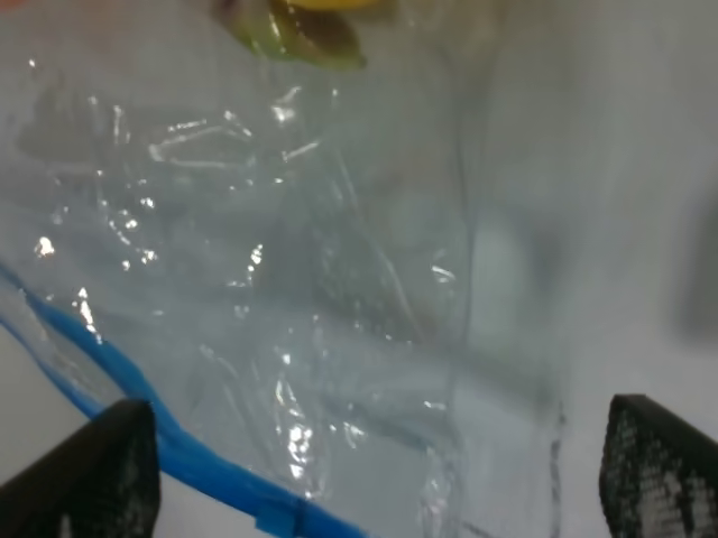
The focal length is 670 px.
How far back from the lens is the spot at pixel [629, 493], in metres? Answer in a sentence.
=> The camera is separated from the spot at pixel [629, 493] by 0.109 m.
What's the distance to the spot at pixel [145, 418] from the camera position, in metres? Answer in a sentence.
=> Relative to the camera, the spot at pixel [145, 418] sits at a depth of 0.111 m.
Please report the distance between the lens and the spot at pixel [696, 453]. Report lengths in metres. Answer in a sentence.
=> The range from the camera to the spot at pixel [696, 453] is 0.095 m.
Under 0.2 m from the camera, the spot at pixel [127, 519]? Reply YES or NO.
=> YES
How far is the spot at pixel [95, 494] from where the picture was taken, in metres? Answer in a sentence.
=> The spot at pixel [95, 494] is at a depth of 0.094 m.
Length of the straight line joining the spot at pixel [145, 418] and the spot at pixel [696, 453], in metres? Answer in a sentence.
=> Going straight from the spot at pixel [145, 418] to the spot at pixel [696, 453] covers 0.083 m.
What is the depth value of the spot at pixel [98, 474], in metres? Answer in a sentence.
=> From the viewpoint of this photo, the spot at pixel [98, 474] is 0.094 m away.
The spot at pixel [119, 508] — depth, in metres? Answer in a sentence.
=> The depth at the spot at pixel [119, 508] is 0.102 m.
